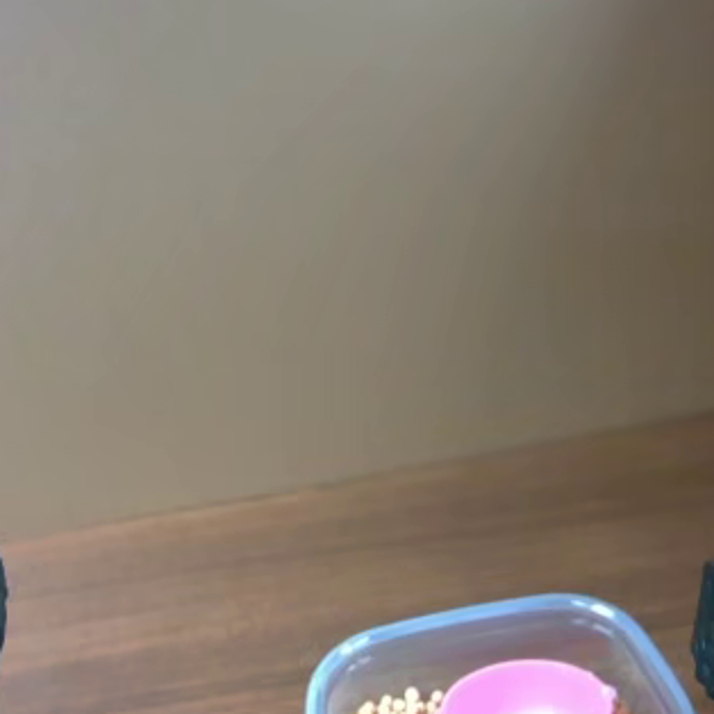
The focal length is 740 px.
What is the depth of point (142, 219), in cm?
58.6
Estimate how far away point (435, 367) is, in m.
0.646
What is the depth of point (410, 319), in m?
0.631
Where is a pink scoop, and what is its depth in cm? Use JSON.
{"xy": [530, 694], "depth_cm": 34.3}
